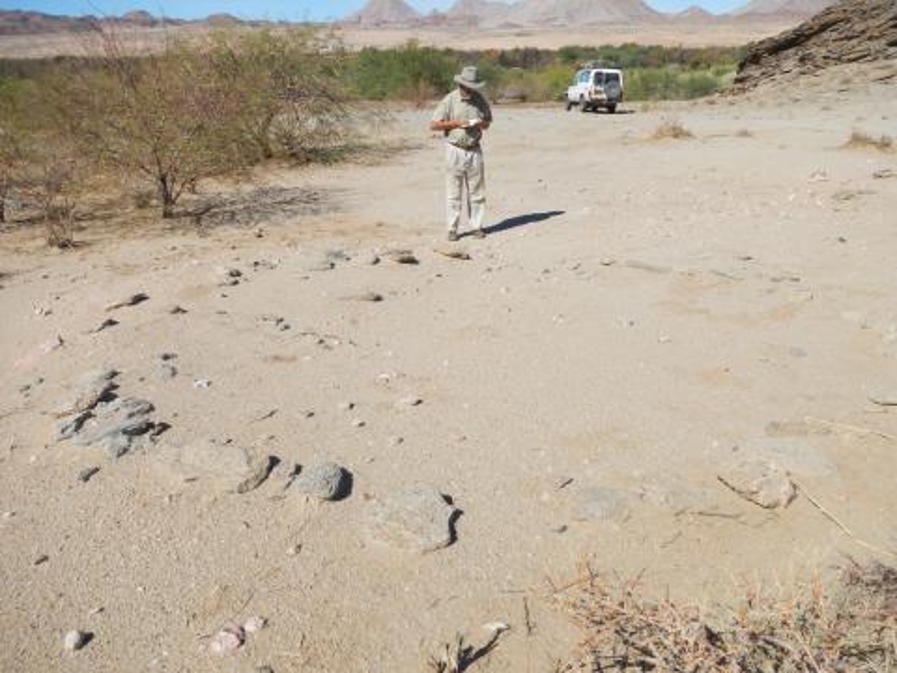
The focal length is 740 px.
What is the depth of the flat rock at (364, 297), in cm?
531.6
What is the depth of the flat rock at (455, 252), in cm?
637.5
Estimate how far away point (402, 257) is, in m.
6.207
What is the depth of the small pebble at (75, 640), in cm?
235.4
